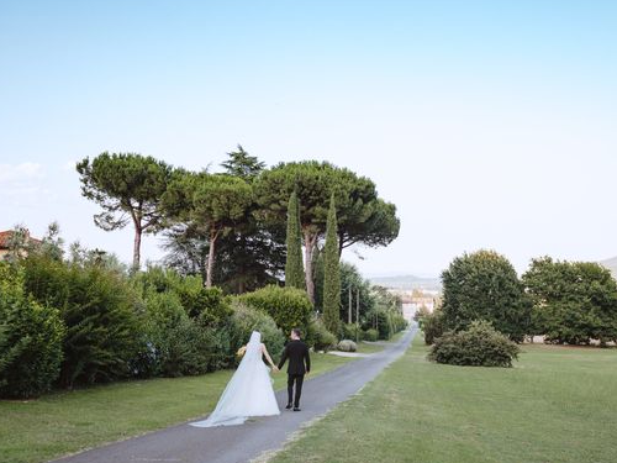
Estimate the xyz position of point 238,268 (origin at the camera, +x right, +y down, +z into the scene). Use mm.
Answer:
(-6997, 3724, 55136)

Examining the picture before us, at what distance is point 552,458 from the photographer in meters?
8.44

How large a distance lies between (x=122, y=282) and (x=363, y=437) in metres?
10.0

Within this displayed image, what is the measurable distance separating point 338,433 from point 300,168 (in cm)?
3855

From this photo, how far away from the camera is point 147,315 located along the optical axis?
1849cm

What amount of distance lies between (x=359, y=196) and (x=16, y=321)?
3806 centimetres

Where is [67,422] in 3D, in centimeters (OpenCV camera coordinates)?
(-453, 359, 1043)

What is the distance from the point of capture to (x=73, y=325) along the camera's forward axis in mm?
14928

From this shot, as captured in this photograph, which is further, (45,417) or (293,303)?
(293,303)

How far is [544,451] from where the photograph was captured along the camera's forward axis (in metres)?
8.98

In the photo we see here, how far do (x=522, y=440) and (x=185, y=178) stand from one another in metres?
41.9

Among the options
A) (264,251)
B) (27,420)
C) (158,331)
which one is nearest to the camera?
(27,420)

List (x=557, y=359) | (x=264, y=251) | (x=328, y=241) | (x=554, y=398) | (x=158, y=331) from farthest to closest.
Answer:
(x=264, y=251) → (x=328, y=241) → (x=557, y=359) → (x=158, y=331) → (x=554, y=398)

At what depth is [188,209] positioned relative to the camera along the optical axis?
48.1 meters

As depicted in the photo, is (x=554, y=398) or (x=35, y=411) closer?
(x=35, y=411)

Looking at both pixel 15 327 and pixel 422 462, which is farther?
pixel 15 327

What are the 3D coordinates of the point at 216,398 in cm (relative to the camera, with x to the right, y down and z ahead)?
(-247, 448, 1480)

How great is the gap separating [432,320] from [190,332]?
41301 mm

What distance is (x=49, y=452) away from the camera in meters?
8.04

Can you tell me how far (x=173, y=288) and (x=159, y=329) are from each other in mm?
2893

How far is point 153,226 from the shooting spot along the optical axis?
163 ft

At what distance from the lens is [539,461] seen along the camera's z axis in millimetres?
8248

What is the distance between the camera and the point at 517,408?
14.1 metres
